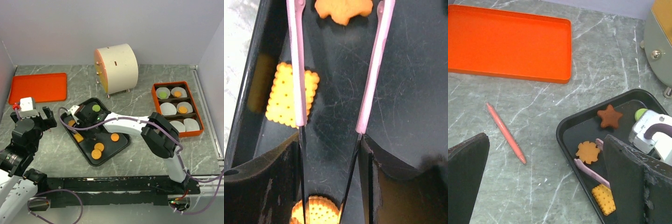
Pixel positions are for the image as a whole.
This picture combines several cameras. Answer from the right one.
If you compare the slim coral stick at 506,133 and the brown star at 610,116, the one nearest the gripper jaws is the slim coral stick.
To center on the shallow black rectangular tray at 579,129, the arm must translate right.
The remaining forward travel before the fingers are even with the shallow black rectangular tray at 579,129 is 15.2 cm.
